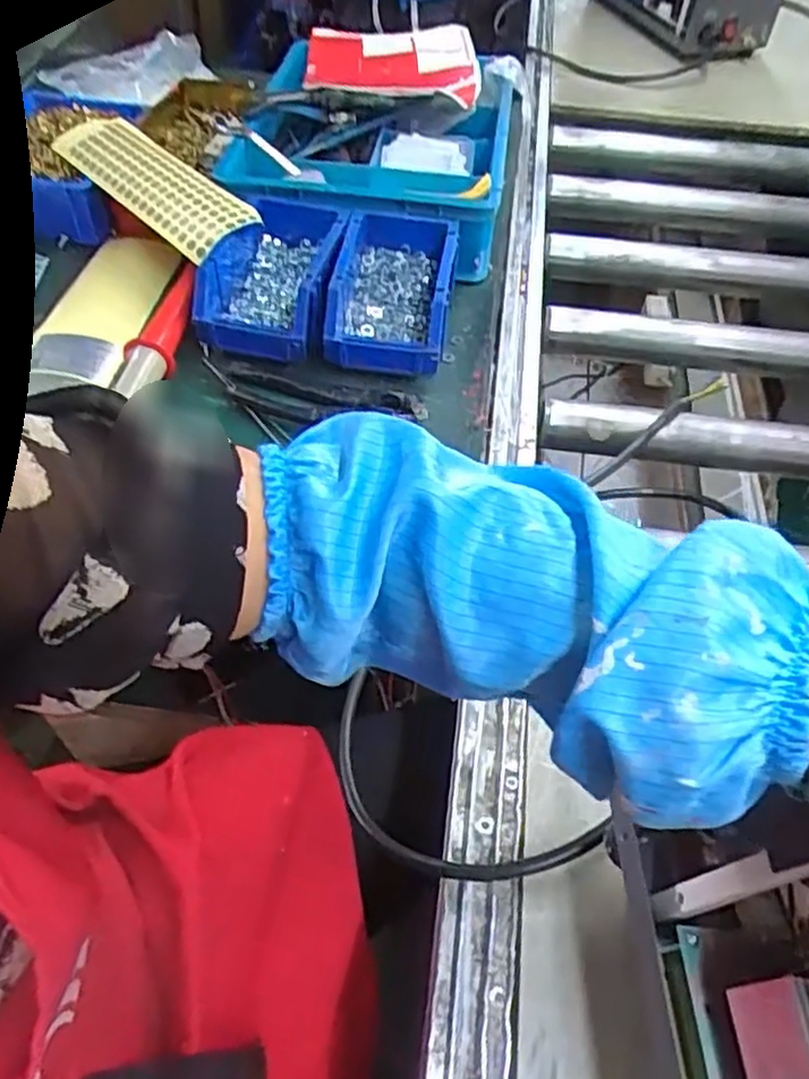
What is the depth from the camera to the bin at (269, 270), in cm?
69.3
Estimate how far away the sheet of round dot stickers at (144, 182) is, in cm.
72.6
